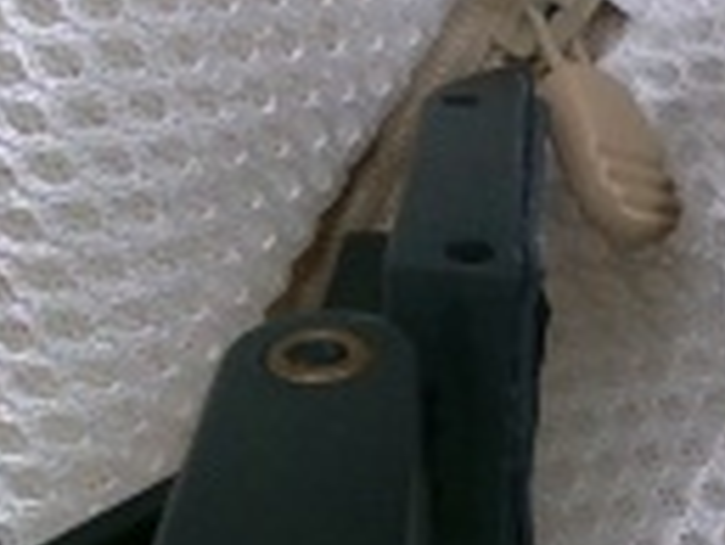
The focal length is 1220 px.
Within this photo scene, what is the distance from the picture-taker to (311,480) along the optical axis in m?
0.07

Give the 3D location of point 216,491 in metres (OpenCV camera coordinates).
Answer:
(-0.007, 0.011, 0.064)

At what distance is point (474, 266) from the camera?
0.08 meters

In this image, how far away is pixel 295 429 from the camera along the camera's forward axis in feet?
0.23

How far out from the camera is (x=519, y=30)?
128 millimetres

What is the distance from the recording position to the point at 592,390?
12.6 cm

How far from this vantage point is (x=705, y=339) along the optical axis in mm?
126

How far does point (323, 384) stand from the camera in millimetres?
72

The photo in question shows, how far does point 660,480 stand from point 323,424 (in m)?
0.07

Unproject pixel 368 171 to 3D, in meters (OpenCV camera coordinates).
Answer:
(0.001, -0.011, 0.132)

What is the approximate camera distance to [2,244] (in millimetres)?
121

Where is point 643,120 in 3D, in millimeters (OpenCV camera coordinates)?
(30, -16, 125)

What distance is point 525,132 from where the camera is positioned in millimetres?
97
